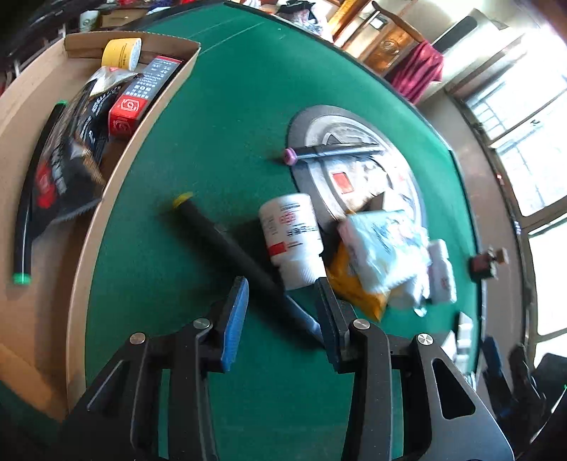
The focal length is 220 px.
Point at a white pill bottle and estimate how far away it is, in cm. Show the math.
Position in the image: (292, 238)
Endpoints: (281, 196), (305, 286)
Apparent size = √((305 − 281)² + (286 − 196)²) = 93 px
Actual size ≈ 5.5 cm
Distance from the camera = focal length × actual size ÷ apparent size = 220 × 5.5 ÷ 93 = 13.0 cm
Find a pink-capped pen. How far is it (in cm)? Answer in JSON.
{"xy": [333, 151], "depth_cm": 19.8}
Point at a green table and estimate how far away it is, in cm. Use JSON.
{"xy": [227, 117], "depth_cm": 17.4}
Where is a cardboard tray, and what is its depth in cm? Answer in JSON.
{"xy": [117, 184], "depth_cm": 10.2}
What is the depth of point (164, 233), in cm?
12.3
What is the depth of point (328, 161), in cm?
20.7
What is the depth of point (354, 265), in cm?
13.8
